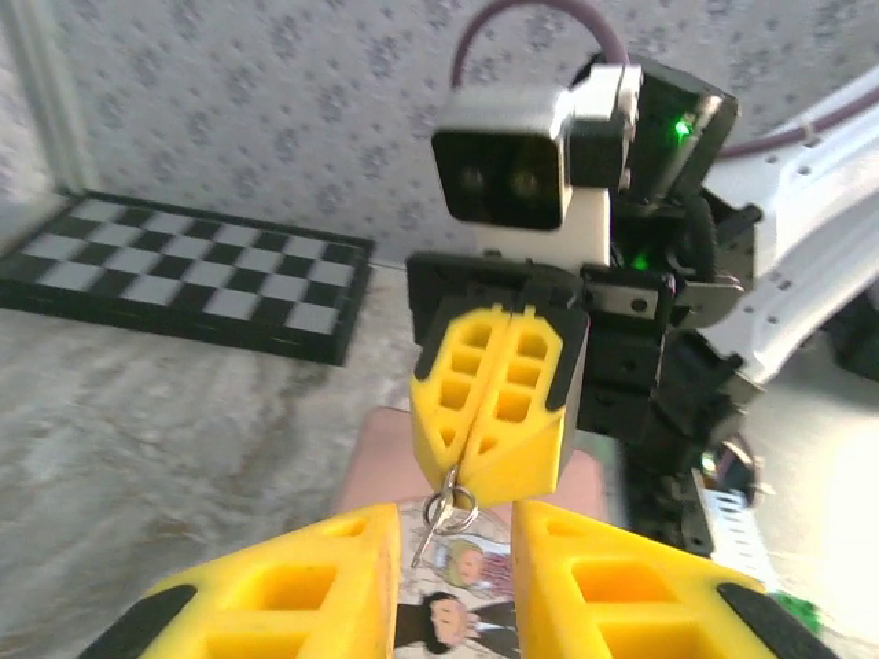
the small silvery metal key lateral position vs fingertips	0.3 cm to the left
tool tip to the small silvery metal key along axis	4.7 cm
